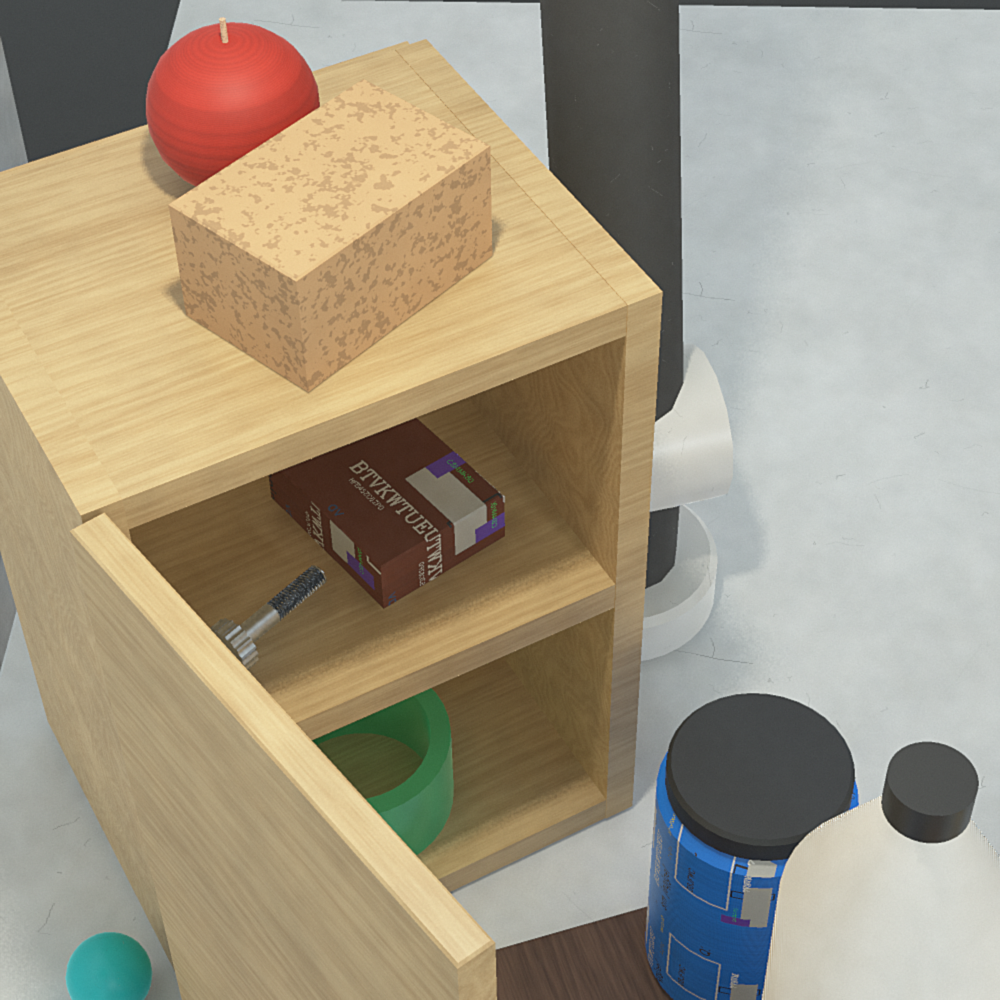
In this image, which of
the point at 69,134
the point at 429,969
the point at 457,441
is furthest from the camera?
the point at 69,134

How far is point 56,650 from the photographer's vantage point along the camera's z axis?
3.093 feet

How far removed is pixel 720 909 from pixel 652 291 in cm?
27.5

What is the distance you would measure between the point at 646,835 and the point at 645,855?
0.012 metres

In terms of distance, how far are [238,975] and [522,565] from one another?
219mm

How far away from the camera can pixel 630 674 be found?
974 mm

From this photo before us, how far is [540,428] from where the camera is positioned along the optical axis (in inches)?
36.70

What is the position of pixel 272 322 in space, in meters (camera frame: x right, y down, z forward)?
(-0.083, -0.065, 0.758)

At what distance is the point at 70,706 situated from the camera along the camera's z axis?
0.975m

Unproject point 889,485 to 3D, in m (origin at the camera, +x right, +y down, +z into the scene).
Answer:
(0.227, -0.008, 1.212)

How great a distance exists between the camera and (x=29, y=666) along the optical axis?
112.6cm

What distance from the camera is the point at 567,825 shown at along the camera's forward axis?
103.6 cm

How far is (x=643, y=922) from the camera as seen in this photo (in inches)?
39.68

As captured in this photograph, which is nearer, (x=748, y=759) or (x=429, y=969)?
(x=429, y=969)

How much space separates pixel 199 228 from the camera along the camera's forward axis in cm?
75.5

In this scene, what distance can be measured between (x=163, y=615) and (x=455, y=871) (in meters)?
0.357

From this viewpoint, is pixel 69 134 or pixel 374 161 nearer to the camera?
pixel 374 161
